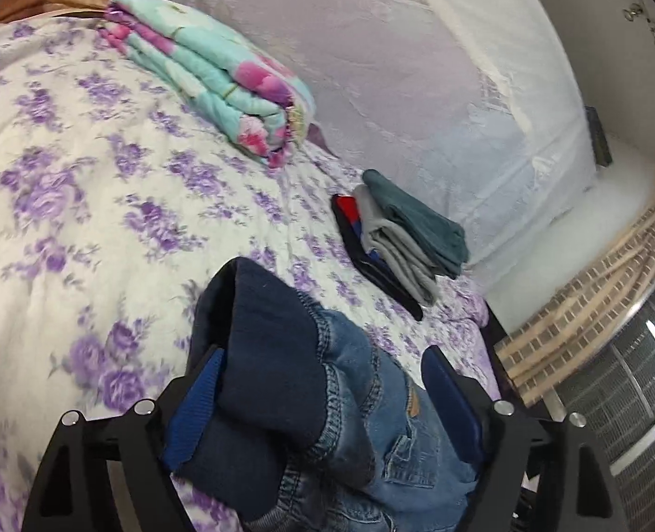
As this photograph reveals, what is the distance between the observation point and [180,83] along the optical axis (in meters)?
0.30

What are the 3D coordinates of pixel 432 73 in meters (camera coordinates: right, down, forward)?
(0.306, -0.562, 0.655)

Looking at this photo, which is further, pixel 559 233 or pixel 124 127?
pixel 559 233

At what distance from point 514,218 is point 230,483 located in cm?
119.2

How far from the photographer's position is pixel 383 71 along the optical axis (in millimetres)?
649

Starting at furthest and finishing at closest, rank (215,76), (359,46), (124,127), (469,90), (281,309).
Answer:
(469,90), (359,46), (215,76), (124,127), (281,309)

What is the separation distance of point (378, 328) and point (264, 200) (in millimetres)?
223

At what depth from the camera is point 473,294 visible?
97.6 centimetres

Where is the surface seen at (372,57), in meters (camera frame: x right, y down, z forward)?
(0.123, -0.568, 0.623)

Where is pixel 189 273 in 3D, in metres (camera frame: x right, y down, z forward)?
(-0.083, 0.004, 0.157)

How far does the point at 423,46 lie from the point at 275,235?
0.75 m

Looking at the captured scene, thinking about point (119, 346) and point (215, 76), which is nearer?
point (119, 346)

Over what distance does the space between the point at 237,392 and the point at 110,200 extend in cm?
14.0

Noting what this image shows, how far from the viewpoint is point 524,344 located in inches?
31.94

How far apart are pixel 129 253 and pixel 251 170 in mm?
239

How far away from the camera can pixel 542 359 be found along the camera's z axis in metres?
0.77

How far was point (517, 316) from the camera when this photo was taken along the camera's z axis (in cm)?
102.6

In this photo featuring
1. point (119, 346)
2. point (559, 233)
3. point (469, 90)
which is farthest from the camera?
point (559, 233)

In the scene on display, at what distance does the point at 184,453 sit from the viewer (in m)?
0.06

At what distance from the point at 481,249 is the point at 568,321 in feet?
1.47

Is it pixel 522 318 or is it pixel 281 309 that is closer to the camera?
pixel 281 309

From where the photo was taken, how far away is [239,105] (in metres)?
0.34

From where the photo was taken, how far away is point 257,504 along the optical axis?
0.287 feet
